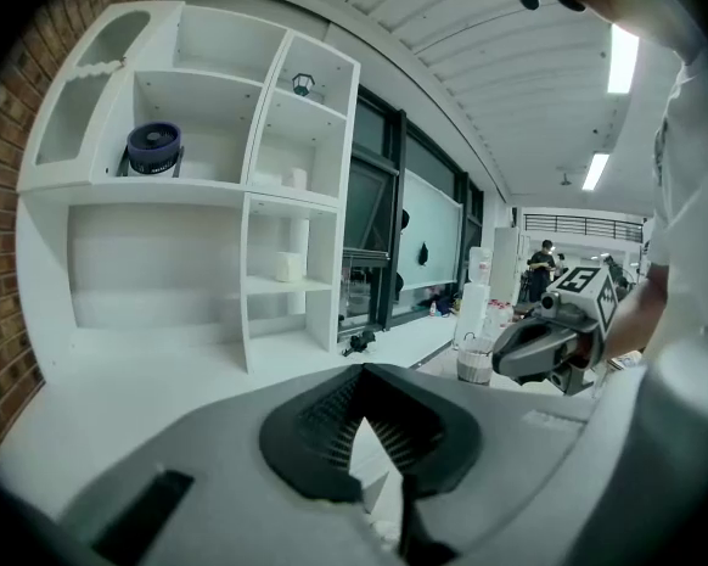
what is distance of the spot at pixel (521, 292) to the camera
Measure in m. approx. 4.041 m
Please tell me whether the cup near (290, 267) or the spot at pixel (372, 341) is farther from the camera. the spot at pixel (372, 341)
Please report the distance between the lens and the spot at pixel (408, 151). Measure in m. approx. 1.715 m
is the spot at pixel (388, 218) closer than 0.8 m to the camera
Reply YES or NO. NO
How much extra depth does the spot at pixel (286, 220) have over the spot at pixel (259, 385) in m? approx. 0.323 m
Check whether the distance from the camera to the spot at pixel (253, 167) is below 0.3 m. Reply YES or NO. NO
